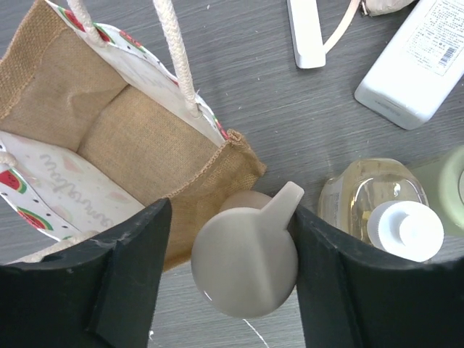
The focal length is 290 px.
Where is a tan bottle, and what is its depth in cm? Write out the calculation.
Location: (243, 251)
Endpoints: (194, 244), (295, 252)
Size in pixels = √((295 - 194)² + (252 - 244)²) = 101 px
Real size ≈ 4.5 cm
Distance from the camera = focal length · real size / size in pixels = 290 · 4.5 / 101 = 12.9 cm
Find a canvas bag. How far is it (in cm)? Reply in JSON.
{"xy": [106, 135], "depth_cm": 37.1}
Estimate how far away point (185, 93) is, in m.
0.189
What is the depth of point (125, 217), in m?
0.301
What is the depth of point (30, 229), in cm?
37.8
